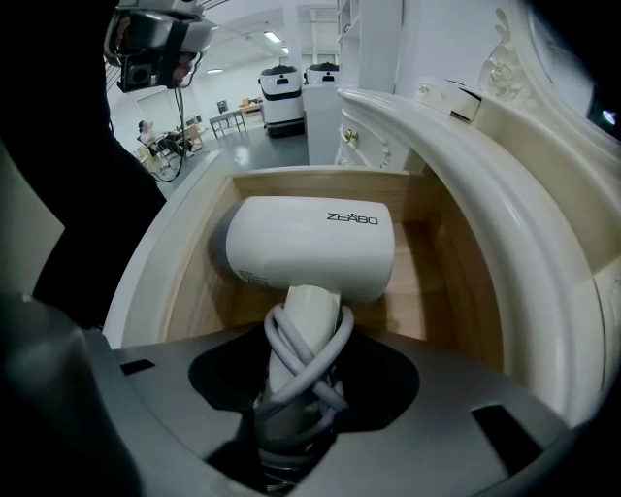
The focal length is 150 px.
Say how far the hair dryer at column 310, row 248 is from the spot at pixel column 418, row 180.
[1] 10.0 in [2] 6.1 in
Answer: [2] 6.1 in
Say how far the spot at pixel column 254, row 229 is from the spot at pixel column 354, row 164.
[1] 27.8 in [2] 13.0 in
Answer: [2] 13.0 in
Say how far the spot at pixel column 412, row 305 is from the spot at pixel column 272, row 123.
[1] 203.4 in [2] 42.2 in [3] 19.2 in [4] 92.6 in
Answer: [4] 92.6 in
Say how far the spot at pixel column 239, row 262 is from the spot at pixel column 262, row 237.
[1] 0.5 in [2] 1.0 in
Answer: [2] 1.0 in
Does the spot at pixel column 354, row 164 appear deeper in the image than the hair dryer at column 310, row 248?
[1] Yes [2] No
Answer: [1] Yes
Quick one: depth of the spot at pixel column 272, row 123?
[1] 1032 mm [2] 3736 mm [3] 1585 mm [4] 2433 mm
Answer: [3] 1585 mm
